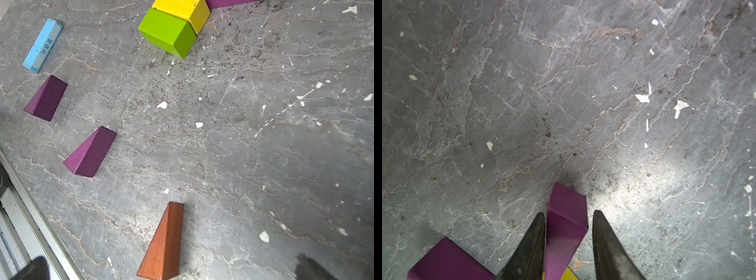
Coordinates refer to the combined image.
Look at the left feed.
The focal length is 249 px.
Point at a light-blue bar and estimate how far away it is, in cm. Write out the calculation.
Pixel: (43, 46)
Edge pixels: (30, 69), (57, 20)
Apparent size = sqrt((57 - 30)^2 + (69 - 20)^2) = 56 px
Real size: about 8.6 cm
Depth = focal length * real size / apparent size = 249 * 8.6 / 56 = 38.2 cm
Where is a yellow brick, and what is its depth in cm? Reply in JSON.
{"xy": [182, 6], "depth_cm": 27.4}
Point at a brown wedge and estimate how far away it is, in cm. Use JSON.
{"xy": [162, 242], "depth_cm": 20.8}
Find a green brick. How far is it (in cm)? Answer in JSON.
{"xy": [167, 32], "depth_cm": 27.3}
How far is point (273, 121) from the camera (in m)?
0.227
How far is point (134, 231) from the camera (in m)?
0.255
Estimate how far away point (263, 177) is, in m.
0.217
